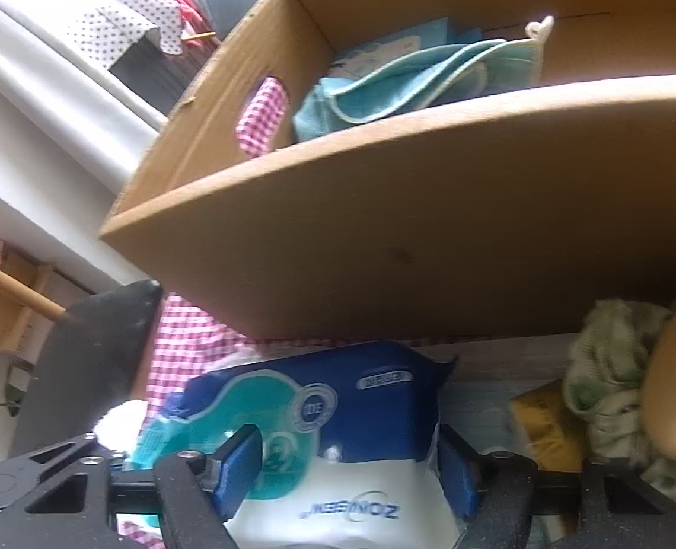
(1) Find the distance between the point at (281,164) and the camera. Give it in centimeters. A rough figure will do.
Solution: 12 cm.
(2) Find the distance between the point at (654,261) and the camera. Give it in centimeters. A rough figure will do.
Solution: 11 cm.
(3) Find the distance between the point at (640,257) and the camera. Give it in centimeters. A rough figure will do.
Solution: 11 cm.
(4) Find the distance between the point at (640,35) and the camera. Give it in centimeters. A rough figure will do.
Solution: 23 cm.
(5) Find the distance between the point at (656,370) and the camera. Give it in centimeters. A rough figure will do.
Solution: 9 cm.
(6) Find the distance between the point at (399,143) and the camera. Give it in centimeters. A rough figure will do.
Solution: 10 cm.
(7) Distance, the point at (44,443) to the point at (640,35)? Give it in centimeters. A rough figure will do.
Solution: 75 cm.
